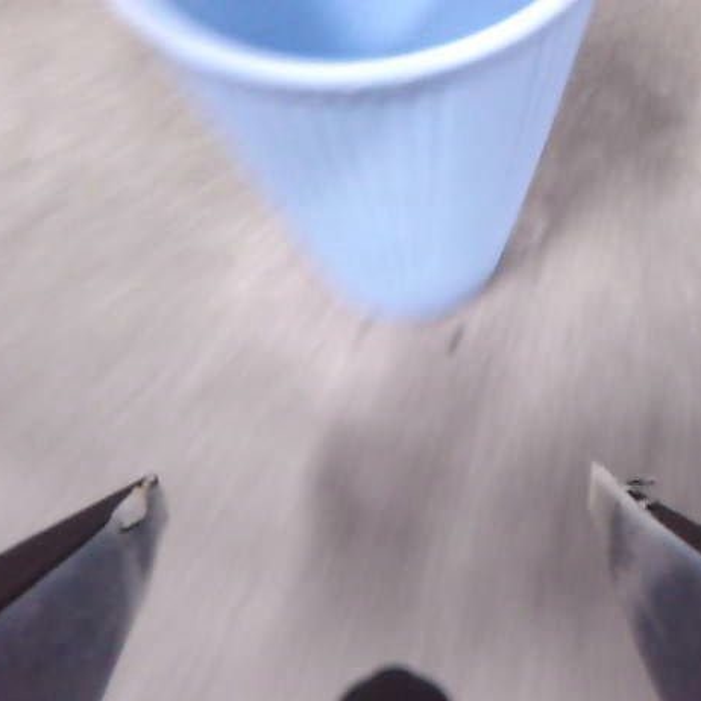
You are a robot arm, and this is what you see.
Distance between end-effector fingertips and the cup in mm?
Answer: 71
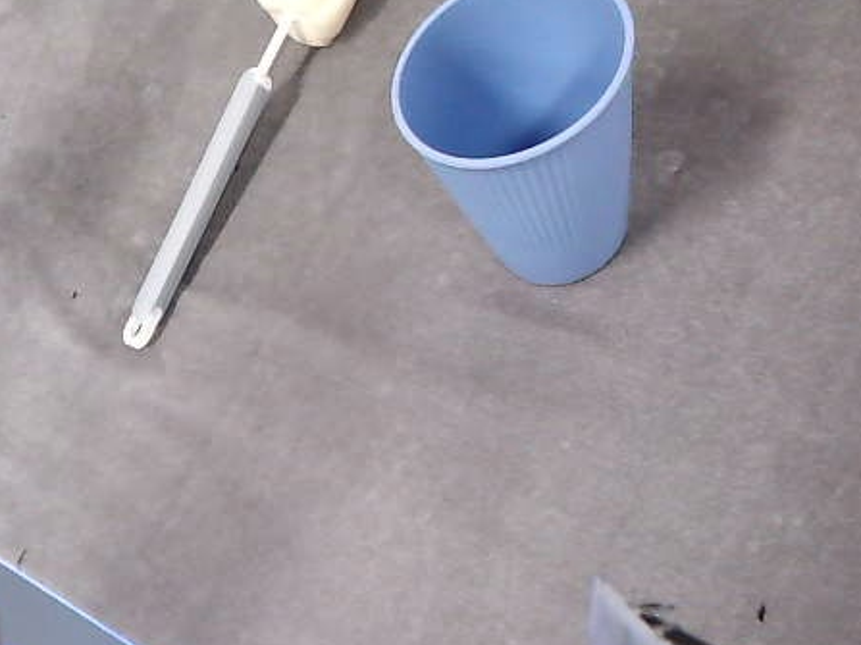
Distance between end-effector fingertips and the grey handle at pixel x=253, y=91 in mm?
Answer: 418
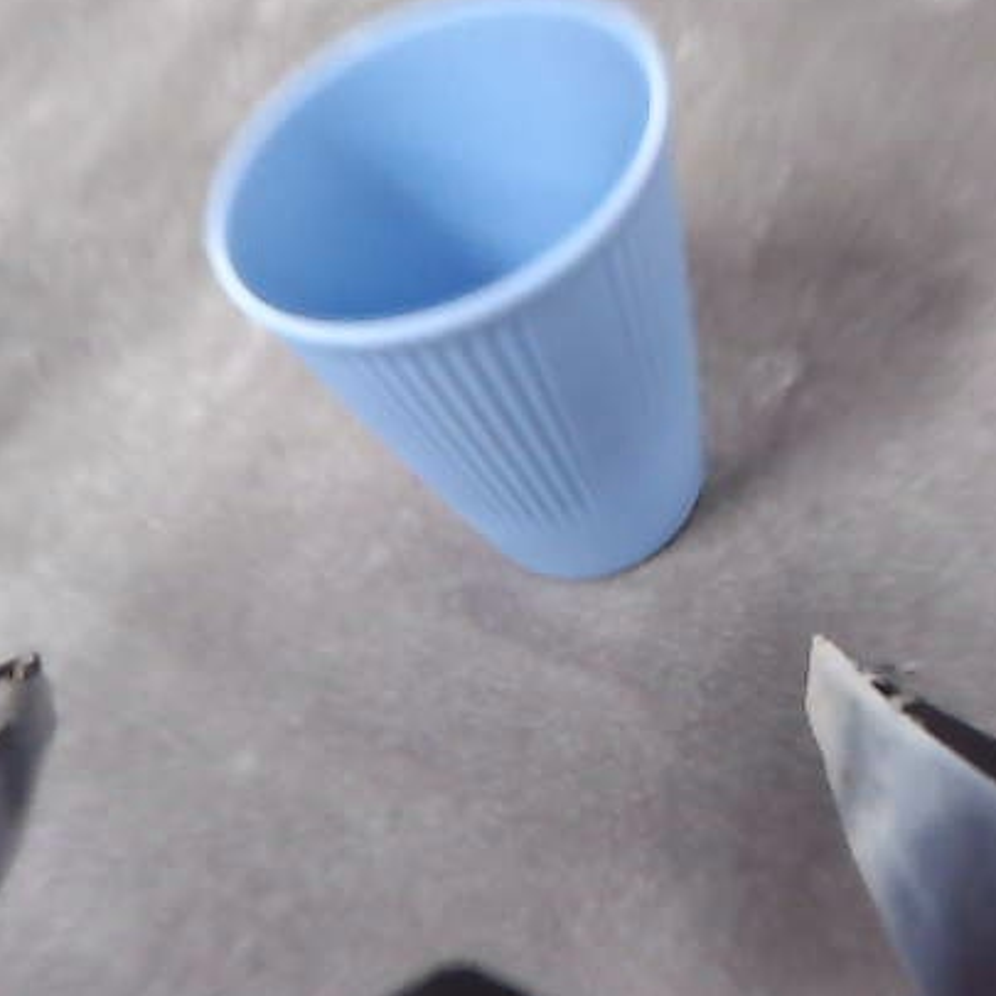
Distance between end-effector fingertips and the sky-blue ribbed cup in mm?
Answer: 136
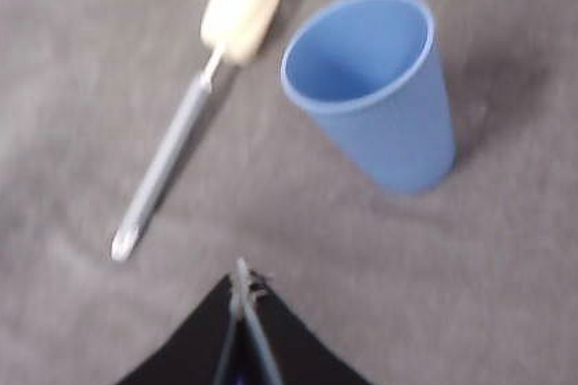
Distance between end-effector fingertips and the grey handle in mm?
Answer: 364
